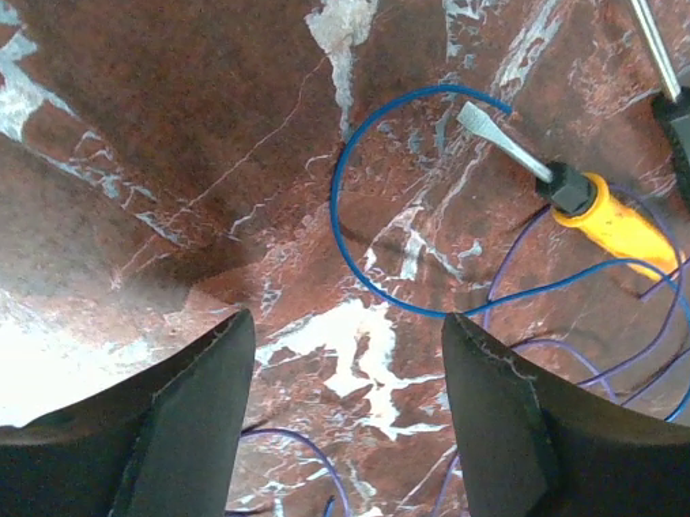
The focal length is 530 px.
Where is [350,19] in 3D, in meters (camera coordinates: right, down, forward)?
(0.001, -0.060, 0.132)

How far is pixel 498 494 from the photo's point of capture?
0.093 meters

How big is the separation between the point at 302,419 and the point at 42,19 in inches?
5.45

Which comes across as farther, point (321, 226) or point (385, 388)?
point (385, 388)

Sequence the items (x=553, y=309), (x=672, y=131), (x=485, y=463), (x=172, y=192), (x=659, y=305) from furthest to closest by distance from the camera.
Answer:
1. (x=659, y=305)
2. (x=553, y=309)
3. (x=672, y=131)
4. (x=172, y=192)
5. (x=485, y=463)

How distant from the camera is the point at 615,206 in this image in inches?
6.89

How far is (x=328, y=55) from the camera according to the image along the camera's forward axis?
0.134 metres

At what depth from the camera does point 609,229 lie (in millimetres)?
178

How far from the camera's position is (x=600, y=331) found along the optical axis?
22.9cm

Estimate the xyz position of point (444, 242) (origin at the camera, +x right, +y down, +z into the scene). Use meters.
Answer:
(0.033, -0.005, 0.174)

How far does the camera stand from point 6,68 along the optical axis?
11.0 cm

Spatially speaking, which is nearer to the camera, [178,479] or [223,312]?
[178,479]

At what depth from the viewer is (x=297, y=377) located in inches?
6.93

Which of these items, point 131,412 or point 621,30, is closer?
point 131,412

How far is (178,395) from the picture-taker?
8.7cm

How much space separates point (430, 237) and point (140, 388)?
0.106m

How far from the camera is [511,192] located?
0.176 m

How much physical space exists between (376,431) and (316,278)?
0.246 ft

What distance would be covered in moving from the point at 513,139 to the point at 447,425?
11.7 cm

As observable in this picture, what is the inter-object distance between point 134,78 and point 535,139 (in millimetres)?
120

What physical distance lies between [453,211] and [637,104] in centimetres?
7.6

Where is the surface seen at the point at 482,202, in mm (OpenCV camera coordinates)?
(45, -18, 173)

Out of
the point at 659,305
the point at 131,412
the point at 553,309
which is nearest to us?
the point at 131,412
